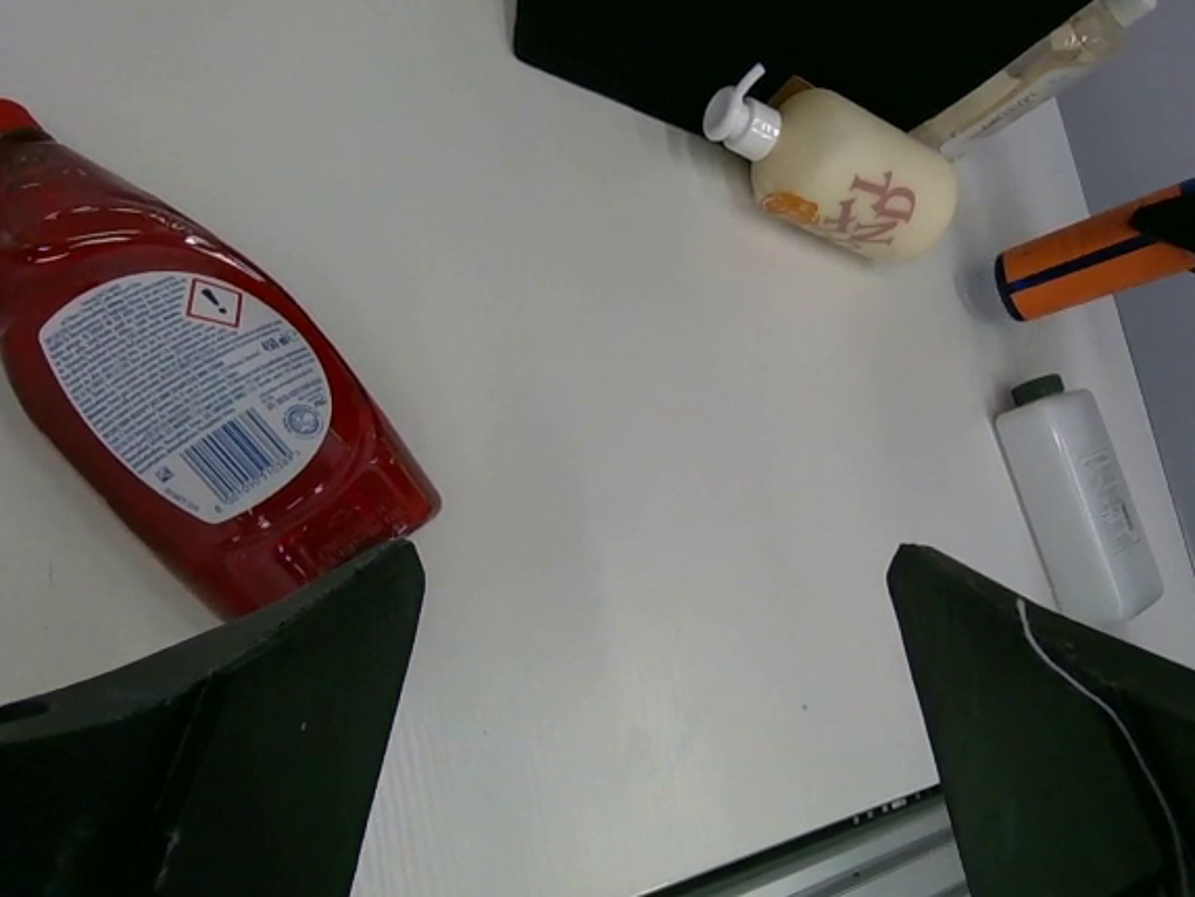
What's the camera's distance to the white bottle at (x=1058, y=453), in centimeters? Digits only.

56.5

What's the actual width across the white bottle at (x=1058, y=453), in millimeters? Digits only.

76

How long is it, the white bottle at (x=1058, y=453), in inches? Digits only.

7.0

